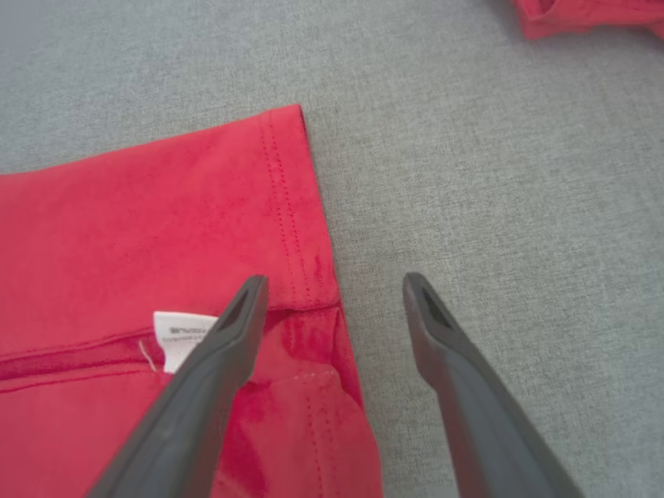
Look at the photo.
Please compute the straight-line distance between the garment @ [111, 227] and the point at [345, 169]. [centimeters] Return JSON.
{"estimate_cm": 10.4}
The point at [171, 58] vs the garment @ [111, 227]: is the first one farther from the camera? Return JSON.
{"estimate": true}
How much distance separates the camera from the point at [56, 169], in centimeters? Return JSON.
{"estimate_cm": 16.3}
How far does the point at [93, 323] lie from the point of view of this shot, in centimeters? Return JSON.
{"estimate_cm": 13.5}
